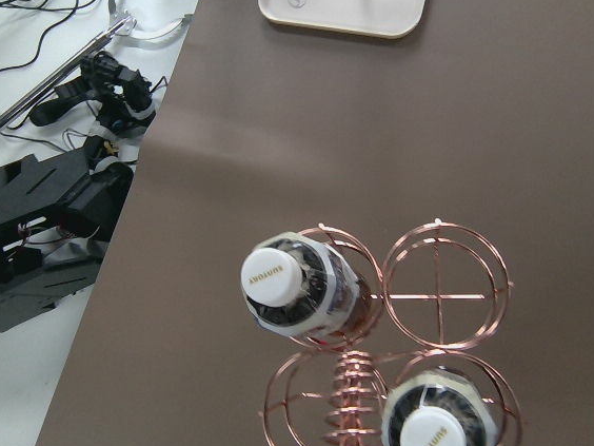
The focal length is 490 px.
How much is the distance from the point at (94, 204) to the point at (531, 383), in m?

The distance is about 0.568 metres.

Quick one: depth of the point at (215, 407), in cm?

Maybe 58.5 centimetres.

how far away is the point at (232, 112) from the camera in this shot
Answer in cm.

65.3 centimetres, roughly.

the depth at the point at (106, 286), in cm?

Somewhere near 64.6 centimetres.

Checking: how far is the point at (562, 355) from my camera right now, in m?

The point at (562, 355) sits about 0.510 metres away.

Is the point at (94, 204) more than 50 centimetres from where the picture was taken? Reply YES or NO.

YES.

